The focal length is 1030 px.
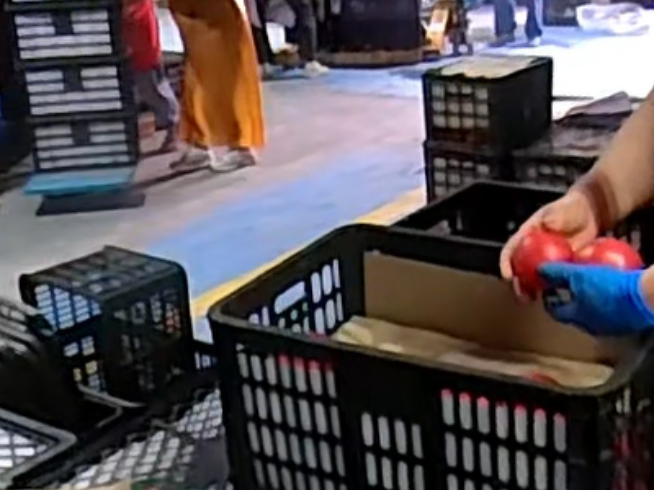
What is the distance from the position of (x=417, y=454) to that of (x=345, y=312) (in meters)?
0.34

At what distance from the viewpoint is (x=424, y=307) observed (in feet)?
4.60

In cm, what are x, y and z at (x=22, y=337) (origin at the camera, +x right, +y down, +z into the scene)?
(-63.1, 19.0, 218.5)

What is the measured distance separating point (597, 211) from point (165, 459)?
25.91 inches

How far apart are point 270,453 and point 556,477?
361mm

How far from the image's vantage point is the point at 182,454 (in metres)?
1.41

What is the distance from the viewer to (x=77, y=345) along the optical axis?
2652 mm

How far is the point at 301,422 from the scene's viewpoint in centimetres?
117.3

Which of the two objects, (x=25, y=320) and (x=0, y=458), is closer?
(x=0, y=458)

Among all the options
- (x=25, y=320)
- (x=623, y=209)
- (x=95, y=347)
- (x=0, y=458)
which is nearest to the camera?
(x=623, y=209)

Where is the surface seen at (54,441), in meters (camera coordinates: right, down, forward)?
(-0.374, 0.271, 1.457)

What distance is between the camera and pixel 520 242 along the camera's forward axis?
44.56 inches

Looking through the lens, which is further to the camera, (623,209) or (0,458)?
(0,458)

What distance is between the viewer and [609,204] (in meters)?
1.19

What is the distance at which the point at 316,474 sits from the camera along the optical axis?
1194 millimetres

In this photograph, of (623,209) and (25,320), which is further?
(25,320)

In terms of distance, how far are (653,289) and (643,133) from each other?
0.998ft

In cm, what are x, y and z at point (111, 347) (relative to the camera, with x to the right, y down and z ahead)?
(-52.7, 25.0, 258.1)

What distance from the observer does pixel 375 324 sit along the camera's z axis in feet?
4.57

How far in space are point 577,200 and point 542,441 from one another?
0.31 meters

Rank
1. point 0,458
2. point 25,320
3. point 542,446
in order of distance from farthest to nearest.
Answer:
1. point 25,320
2. point 0,458
3. point 542,446

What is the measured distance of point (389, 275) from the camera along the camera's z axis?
4.616 ft

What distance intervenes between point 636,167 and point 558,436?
40.2 cm
